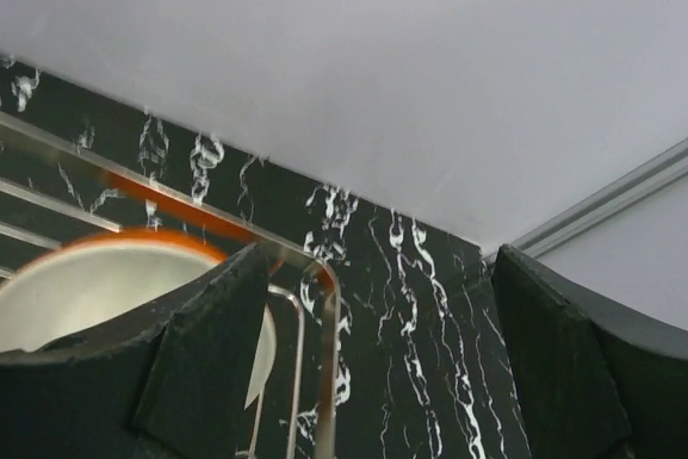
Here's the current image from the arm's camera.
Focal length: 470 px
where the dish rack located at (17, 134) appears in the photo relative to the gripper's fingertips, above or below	above
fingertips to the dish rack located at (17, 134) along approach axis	5.8 inches
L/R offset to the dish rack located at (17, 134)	left 9.5 inches
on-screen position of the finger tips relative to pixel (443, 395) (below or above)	above
